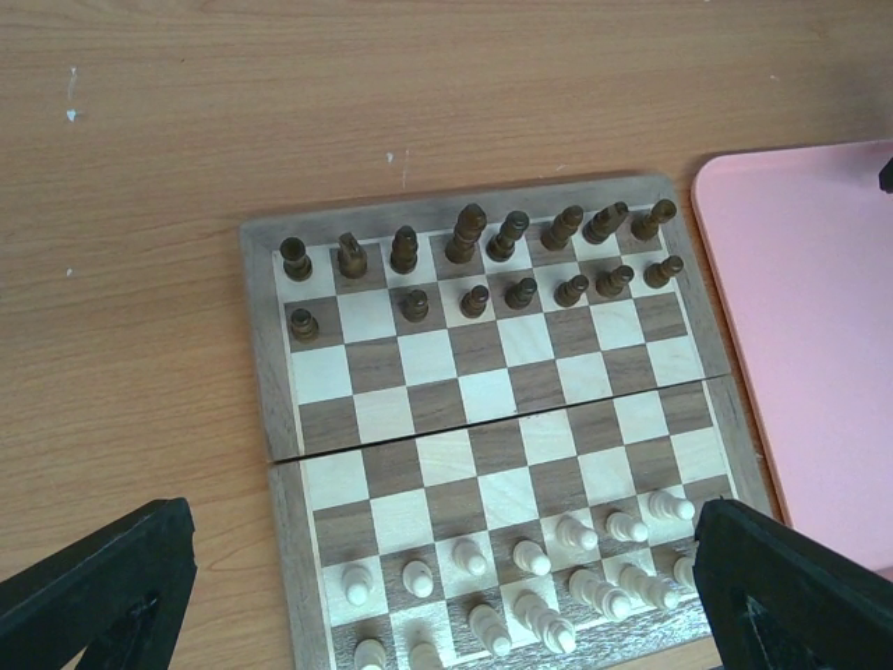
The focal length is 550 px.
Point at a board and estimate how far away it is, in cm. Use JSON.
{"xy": [429, 433], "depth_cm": 31.2}
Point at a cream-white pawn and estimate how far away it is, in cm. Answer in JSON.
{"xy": [590, 592], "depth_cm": 28.1}
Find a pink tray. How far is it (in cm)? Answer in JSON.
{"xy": [796, 219], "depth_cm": 40.8}
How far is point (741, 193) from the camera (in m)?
0.405
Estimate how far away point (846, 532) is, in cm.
35.7
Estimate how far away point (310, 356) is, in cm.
31.1
